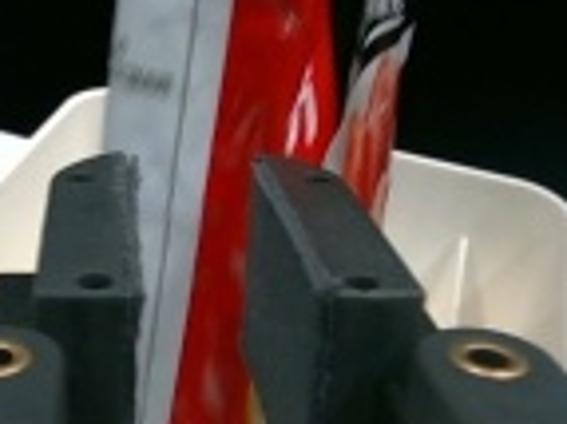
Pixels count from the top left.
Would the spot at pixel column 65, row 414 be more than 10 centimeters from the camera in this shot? Nope.
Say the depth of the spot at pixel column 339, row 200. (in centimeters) 10.1 centimeters.
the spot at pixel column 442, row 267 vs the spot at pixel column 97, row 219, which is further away The spot at pixel column 442, row 267.
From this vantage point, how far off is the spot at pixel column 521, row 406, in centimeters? 7.3 centimeters.
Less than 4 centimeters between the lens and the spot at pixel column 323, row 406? Nope.
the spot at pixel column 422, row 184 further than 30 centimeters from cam Yep.
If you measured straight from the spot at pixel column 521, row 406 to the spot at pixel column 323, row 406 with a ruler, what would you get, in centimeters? 1.9 centimeters.
